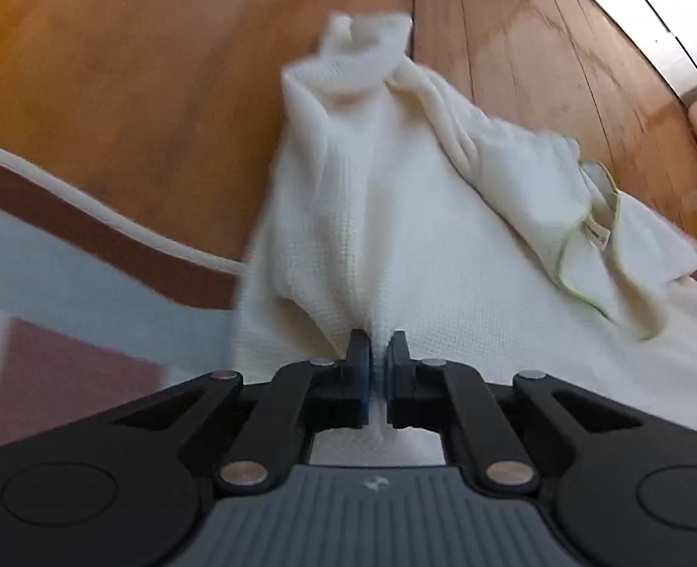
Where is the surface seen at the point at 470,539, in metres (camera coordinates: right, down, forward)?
(0.016, 0.035, 0.053)

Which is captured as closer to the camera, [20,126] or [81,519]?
[81,519]

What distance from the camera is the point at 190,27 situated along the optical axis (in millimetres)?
216

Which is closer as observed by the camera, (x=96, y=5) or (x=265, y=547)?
(x=265, y=547)

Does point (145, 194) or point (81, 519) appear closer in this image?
point (81, 519)

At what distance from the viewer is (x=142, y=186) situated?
17.8cm

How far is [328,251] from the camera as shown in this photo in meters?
0.172

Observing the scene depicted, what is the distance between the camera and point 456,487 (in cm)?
6.4

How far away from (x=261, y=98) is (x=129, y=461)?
205mm

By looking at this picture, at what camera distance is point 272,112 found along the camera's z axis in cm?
22.7

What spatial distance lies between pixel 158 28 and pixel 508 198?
0.218m

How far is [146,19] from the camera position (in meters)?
0.201

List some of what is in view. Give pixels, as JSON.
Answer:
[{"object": "rug", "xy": [5, 274]}, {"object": "white waffle-knit garment", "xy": [430, 250]}]

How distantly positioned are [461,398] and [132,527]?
0.223 feet

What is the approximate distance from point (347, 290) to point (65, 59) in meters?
0.177

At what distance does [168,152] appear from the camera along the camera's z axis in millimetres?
189

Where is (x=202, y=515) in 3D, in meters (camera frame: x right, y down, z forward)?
(-0.022, 0.035, 0.060)

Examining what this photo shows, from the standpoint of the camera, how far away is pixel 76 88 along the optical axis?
0.557 feet
